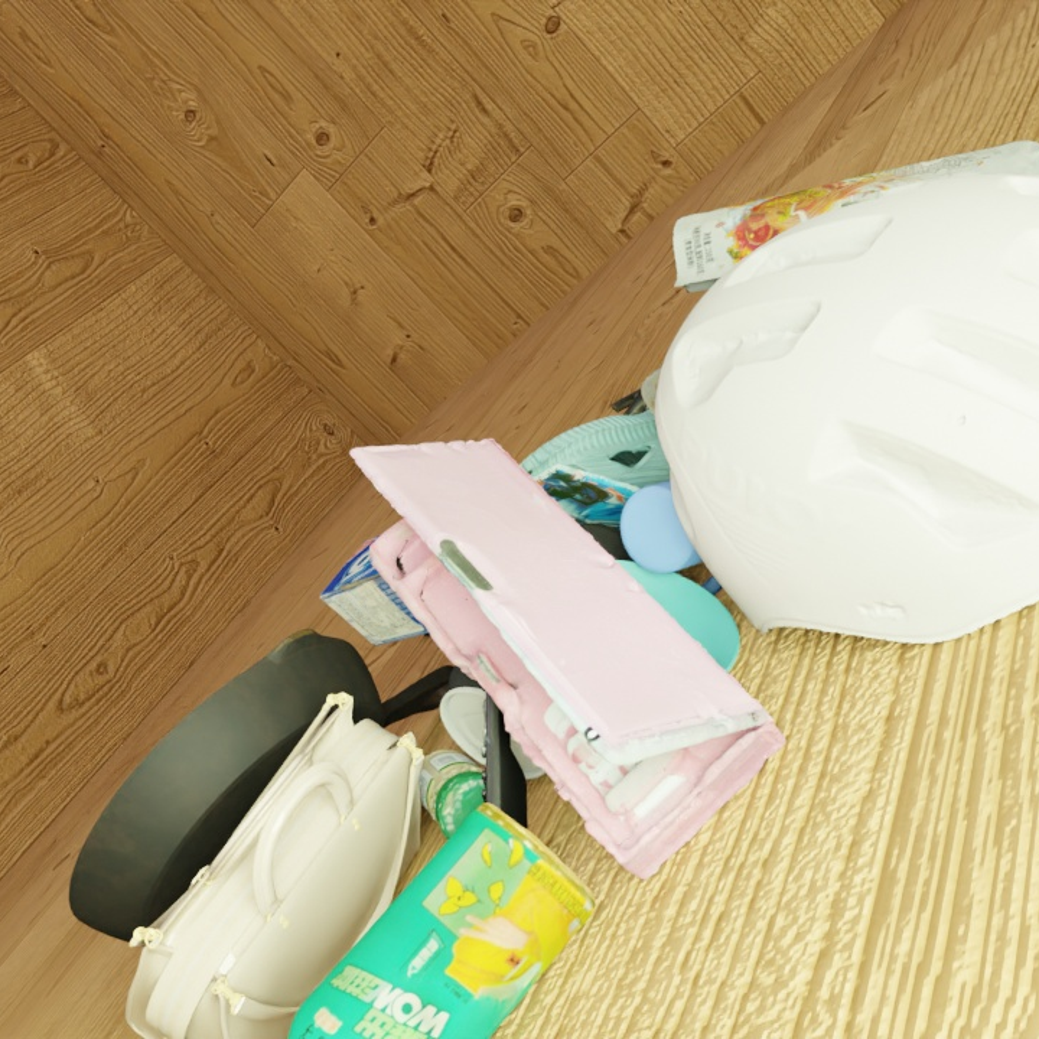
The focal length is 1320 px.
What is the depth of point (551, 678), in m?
0.55
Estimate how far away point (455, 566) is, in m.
0.73
